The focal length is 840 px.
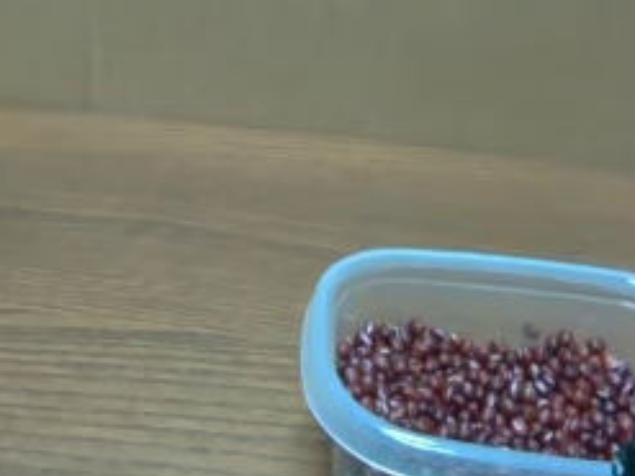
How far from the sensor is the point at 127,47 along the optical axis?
0.602 metres

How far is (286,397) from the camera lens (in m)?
0.380

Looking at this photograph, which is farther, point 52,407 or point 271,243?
point 271,243

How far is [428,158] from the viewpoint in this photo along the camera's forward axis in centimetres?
61.4

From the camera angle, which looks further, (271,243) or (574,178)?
(574,178)

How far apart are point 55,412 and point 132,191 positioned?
200 millimetres

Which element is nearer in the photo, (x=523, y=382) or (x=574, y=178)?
(x=523, y=382)

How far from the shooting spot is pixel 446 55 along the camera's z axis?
0.601 m

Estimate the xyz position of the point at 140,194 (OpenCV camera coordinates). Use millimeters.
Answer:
(-113, -28, 522)

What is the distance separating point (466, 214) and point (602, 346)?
7.72 inches

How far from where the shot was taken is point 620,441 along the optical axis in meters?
0.322

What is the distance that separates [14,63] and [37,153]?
0.328 feet

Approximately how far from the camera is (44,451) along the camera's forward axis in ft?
1.100

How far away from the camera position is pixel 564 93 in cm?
61.3

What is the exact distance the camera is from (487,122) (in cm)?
62.6

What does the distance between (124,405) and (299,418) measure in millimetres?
75

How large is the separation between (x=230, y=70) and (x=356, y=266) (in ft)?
1.020

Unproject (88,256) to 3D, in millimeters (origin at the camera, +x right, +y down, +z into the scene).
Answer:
(-127, 10, 455)

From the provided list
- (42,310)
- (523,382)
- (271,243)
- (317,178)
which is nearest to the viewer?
(523,382)

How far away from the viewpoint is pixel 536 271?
1.167ft

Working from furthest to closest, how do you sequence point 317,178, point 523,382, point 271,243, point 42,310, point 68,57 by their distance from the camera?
point 68,57
point 317,178
point 271,243
point 42,310
point 523,382

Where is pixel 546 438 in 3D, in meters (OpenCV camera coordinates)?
(0.081, 0.071, 0.322)

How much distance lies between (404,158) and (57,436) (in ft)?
1.133
